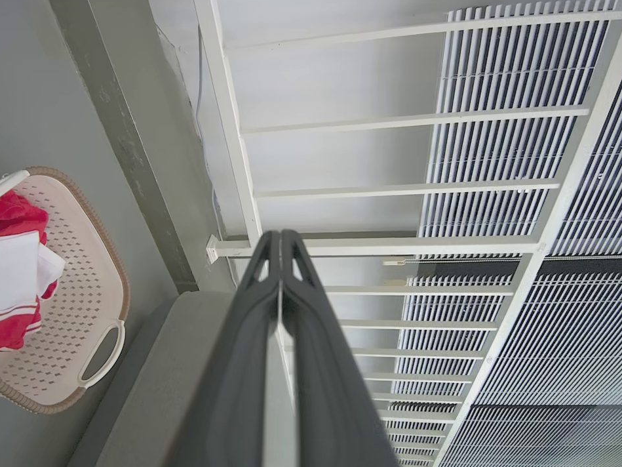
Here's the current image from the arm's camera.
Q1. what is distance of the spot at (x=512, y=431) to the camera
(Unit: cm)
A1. 173.6

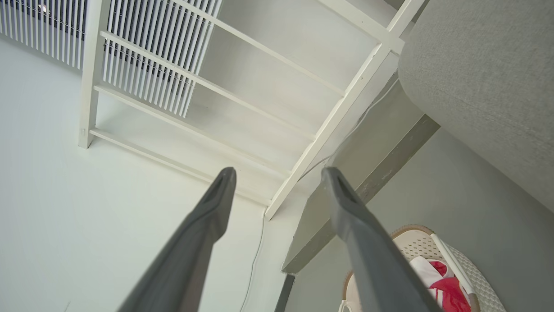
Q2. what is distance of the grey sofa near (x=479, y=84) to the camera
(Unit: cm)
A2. 24.2

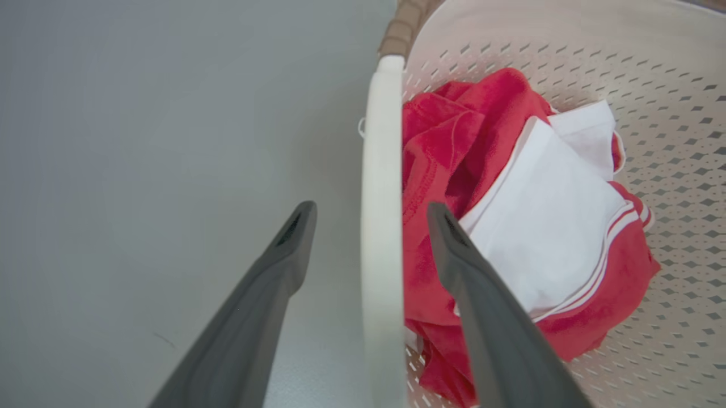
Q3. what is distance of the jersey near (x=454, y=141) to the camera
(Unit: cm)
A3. 13.8

